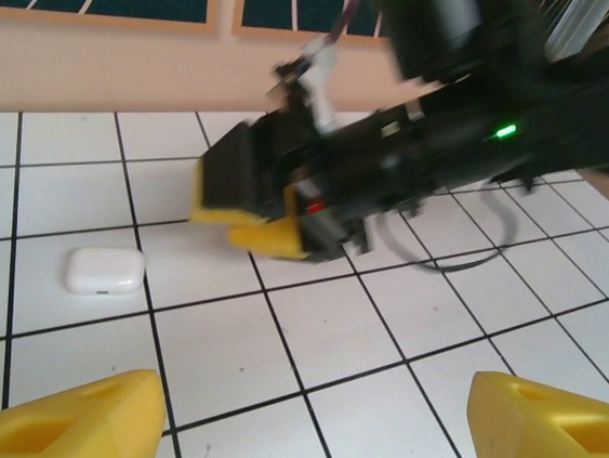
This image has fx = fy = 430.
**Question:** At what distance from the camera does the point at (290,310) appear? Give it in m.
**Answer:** Roughly 0.386 m

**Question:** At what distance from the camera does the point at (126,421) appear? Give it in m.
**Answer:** Roughly 0.077 m

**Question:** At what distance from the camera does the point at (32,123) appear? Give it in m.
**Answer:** Roughly 0.484 m

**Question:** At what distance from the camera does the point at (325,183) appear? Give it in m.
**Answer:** Roughly 0.231 m

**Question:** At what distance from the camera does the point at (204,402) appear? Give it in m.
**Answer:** Roughly 0.312 m

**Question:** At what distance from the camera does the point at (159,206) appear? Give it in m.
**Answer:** Roughly 0.439 m

